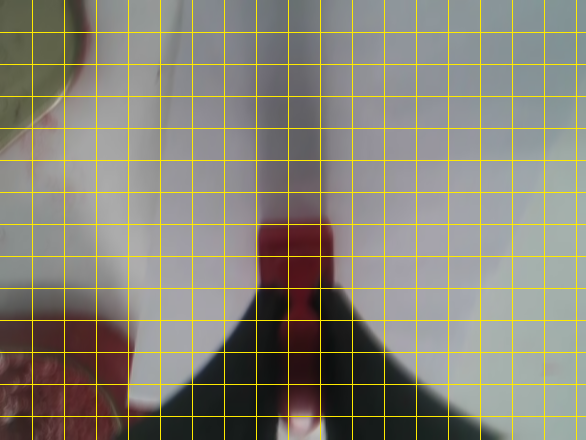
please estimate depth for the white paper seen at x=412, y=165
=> The depth is 0.135 meters.
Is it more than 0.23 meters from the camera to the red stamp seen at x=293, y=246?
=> no
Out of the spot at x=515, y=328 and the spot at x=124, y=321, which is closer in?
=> the spot at x=515, y=328
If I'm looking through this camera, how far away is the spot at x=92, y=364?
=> About 0.156 meters.
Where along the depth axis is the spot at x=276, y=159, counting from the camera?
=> Roughly 0.142 meters.
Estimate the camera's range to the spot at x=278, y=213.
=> It's about 0.148 meters away.
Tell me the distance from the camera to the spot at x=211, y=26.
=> The depth is 0.131 meters.
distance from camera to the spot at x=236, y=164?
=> Close to 0.145 meters.
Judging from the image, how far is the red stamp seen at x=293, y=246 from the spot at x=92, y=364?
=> Just about 0.090 meters.
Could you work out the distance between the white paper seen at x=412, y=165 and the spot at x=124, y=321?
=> approx 0.121 meters
